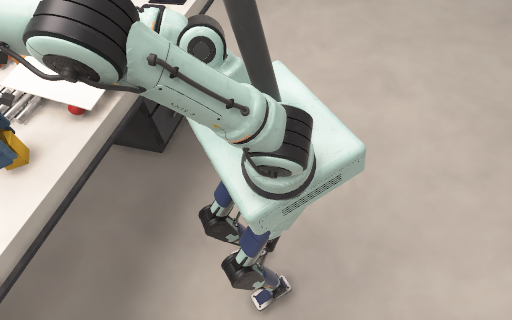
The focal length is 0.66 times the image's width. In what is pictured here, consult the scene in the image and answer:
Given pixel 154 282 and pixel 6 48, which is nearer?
pixel 6 48

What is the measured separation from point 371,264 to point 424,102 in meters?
1.040

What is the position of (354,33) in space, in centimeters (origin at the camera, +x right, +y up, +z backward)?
(69.8, 89.6, -242.0)

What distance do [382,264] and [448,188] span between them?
1.681ft

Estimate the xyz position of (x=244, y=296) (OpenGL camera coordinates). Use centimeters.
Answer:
(-4.7, -55.9, -139.8)

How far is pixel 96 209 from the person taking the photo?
5.717 feet

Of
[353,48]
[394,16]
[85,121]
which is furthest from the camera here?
[394,16]

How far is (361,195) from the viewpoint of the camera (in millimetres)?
1624

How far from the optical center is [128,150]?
6.461 ft

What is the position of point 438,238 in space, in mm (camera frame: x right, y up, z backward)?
(778, -335, -1456)

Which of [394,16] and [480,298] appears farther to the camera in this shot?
[394,16]

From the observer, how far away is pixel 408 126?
1849mm

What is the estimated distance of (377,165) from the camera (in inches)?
67.62

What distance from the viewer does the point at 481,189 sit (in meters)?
1.574

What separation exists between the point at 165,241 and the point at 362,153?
115.3cm

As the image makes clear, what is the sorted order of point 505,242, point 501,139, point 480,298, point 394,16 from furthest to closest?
point 394,16, point 501,139, point 505,242, point 480,298

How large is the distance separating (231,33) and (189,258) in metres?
1.764

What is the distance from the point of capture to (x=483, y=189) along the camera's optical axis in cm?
157.3

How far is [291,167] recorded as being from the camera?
533 millimetres

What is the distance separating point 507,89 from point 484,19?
0.722 meters

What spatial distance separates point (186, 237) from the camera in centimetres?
159.0

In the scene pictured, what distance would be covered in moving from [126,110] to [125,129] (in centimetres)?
75.6

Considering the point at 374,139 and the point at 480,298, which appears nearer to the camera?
the point at 480,298
